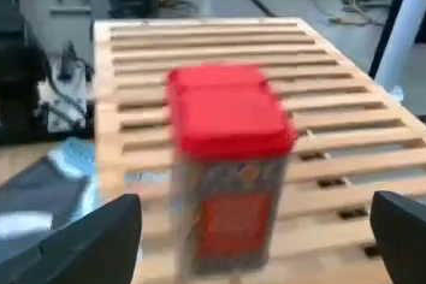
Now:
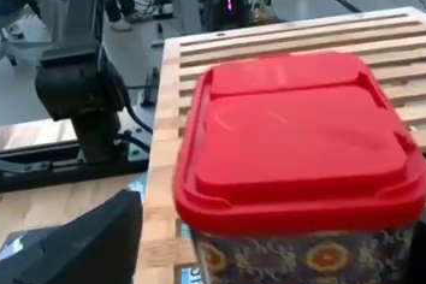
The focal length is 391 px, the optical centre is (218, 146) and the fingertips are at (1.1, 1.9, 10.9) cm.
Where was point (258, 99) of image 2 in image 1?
[208, 93]
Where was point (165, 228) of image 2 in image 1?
[116, 178]
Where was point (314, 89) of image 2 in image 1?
[237, 89]
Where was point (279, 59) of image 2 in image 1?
[216, 67]
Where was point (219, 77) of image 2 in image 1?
[182, 77]
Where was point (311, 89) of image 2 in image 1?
[235, 89]
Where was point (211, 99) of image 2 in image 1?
[180, 91]
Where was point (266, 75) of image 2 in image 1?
[210, 78]
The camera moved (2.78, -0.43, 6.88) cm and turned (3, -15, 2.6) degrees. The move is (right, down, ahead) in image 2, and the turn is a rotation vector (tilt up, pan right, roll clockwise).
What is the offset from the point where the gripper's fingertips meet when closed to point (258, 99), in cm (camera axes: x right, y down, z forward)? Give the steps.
Same point in image 1: (208, 93)
Lens distortion: small
Corrected for the turn = (208, 93) rotated by (-3, 15, -2.6) degrees = (310, 111)
Disparity in x = 310 − 258 = 52 px
Pixels from centre = 310 − 218 = 92 px
Depth = (focal length × move right − pixels from centre × move ahead) ÷ disparity = (391 × 2.78 − 92 × 6.88) ÷ 52 = (1086.98 − 632.96) ÷ 52 = 454.02 ÷ 52 = 8.7 cm
Right of the camera = (x − centre x) × depth ÷ focal length = (258 − 218) × 8.7 ÷ 391 = 0.9 cm
Down from the camera = (y − centre y) × depth ÷ focal length = (99 − 146) × 8.7 ÷ 391 = -1.0 cm
Offset = (right, down, depth) − fingertips = (0.9, -1.0, 8.7) − (1.1, 1.9, 10.9) = (-0.2, -2.9, -2.2) cm
Between the fingers? no
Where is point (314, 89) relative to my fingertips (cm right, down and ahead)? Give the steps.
Same point in image 1: (237, 89)
Lens distortion: small
Corrected for the turn = (237, 89) rotated by (-3, 15, -2.6) degrees = (341, 104)
Disparity in x = 341 − 314 = 27 px
Pixels from centre = 341 − 218 = 123 px
Depth = (focal length × move right − pixels from centre × move ahead) ÷ disparity = (391 × 2.78 − 123 × 6.88) ÷ 27 = (1086.98 − 846.24) ÷ 27 = 240.74 ÷ 27 = 8.9 cm
Right of the camera = (x − centre x) × depth ÷ focal length = (314 − 218) × 8.9 ÷ 391 = 2.2 cm
Down from the camera = (y − centre y) × depth ÷ focal length = (89 − 146) × 8.9 ÷ 391 = -1.3 cm
Offset = (right, down, depth) − fingertips = (2.2, -1.3, 8.9) − (1.1, 1.9, 10.9) = (1.1, -3.2, -2.0) cm
Between the fingers? no
